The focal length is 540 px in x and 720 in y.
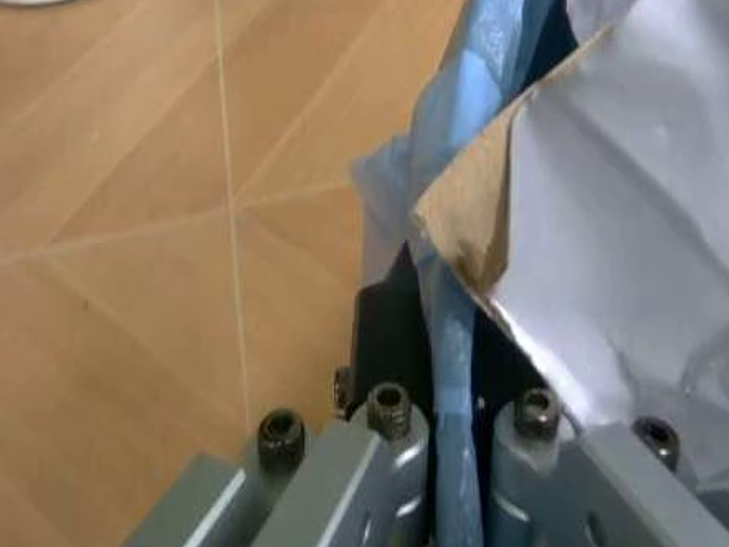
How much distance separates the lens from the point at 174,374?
20.74 inches

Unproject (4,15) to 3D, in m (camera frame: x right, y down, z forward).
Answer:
(-0.487, -0.262, 0.745)

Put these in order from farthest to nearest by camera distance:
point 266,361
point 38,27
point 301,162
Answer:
point 38,27 > point 301,162 > point 266,361

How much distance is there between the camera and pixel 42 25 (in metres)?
0.737

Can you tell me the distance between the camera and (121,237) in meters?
0.594

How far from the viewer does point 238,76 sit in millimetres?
698

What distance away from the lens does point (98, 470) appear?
489 millimetres

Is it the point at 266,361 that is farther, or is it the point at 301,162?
the point at 301,162

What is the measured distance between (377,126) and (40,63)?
0.442 meters

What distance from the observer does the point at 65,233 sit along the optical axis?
596 millimetres

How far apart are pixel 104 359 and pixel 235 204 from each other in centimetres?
18.0

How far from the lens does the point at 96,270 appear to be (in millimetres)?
577

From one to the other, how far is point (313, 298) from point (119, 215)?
23.2cm

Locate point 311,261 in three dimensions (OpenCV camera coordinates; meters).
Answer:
(-0.056, -0.010, 0.580)

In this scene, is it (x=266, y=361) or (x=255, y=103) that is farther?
(x=255, y=103)

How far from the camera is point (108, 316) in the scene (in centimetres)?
55.4

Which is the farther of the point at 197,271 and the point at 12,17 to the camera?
the point at 12,17

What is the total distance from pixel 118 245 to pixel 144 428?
168mm

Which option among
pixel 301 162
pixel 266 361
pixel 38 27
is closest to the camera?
pixel 266 361

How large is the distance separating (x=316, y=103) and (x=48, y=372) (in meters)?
0.368

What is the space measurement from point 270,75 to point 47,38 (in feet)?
0.993

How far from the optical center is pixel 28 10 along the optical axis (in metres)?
0.750

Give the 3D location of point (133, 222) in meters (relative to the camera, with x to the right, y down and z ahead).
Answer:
(-0.254, -0.043, 0.603)
